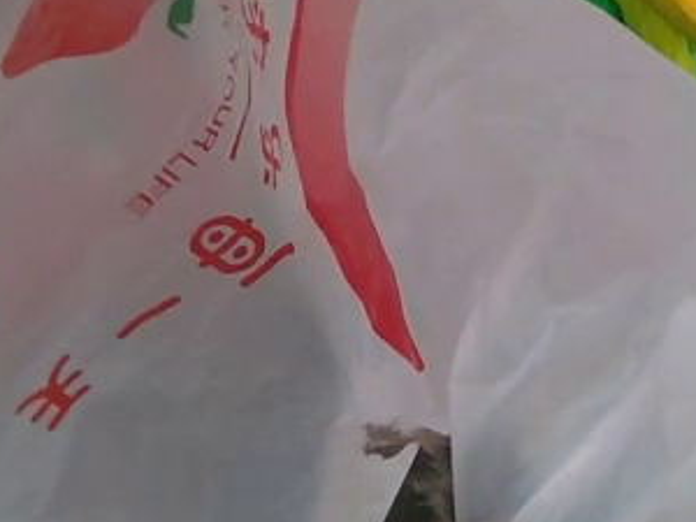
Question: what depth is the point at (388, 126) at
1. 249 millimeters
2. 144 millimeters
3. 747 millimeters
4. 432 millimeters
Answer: 2

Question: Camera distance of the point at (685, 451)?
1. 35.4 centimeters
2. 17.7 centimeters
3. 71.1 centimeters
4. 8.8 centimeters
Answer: 4

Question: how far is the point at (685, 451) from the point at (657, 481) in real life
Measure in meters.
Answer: 0.004 meters

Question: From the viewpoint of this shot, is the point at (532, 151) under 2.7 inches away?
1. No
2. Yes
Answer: 1

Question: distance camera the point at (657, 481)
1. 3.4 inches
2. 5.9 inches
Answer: 1

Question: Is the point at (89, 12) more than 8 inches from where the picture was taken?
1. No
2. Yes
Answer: 2

